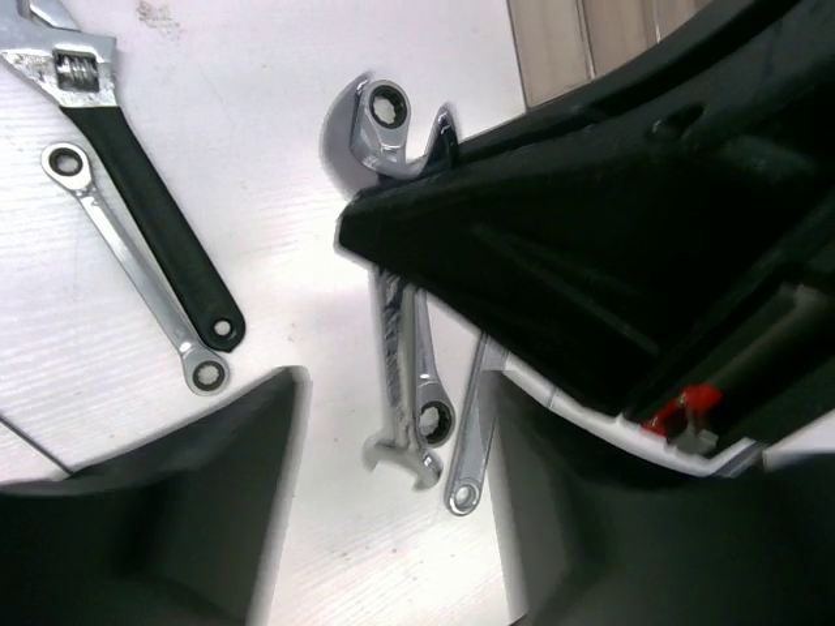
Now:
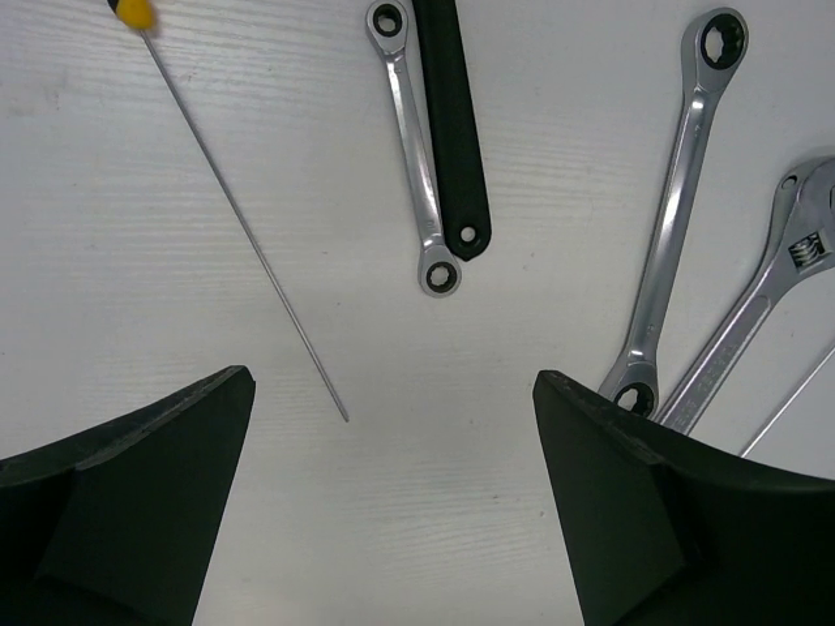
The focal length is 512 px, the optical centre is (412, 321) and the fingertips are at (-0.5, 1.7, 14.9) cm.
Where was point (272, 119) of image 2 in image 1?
out of view
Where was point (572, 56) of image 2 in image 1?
[265, 148]
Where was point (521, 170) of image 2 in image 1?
[254, 255]
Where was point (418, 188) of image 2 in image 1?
[155, 302]
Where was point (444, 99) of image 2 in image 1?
[152, 218]
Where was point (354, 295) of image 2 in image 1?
[125, 422]
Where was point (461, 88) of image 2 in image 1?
[165, 203]
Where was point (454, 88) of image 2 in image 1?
[158, 205]
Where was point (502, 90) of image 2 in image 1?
[210, 192]
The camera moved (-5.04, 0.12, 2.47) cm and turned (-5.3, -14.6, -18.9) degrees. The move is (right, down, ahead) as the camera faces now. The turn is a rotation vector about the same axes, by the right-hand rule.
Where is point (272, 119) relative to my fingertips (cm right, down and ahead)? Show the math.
In image 1: out of view, so can't triangulate
Depth ~ 22.7 cm
Right of the camera = (x - centre x) * depth / focal length = (272 - 412) * 22.7 / 512 = -6.2 cm
Down from the camera = (y - centre y) * depth / focal length = (119 - 321) * 22.7 / 512 = -9.0 cm
From the fingertips = (right, down, depth) - fingertips = (-6.2, -9.0, 22.7) - (-0.5, 1.7, 14.9) = (-5.7, -10.7, 7.8) cm
Between the fingers? no
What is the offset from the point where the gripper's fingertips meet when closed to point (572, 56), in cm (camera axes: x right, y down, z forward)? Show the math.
In image 1: (265, 148)
Lens distortion: small
With the camera's turn undone = (265, 148) rotated by (5.3, 14.6, 18.9) degrees = (466, 81)
Disparity in x = 466 - 572 = -106 px
Pixels from centre = 466 - 412 = 54 px
Depth = (focal length * move right - pixels from centre * move ahead) / disparity = (512 * (-5.04) - 54 * 2.47) / (-106) = (-2580.48 - 133.38) / (-106) = -2713.86 / (-106) = 25.6 cm
Right of the camera ~ 8.1 cm
Down from the camera ~ -13.4 cm
From the fingertips = (right, down, depth) - fingertips = (8.1, -13.4, 25.6) - (-0.5, 1.7, 14.9) = (8.6, -15.1, 10.7) cm
Between the fingers? no
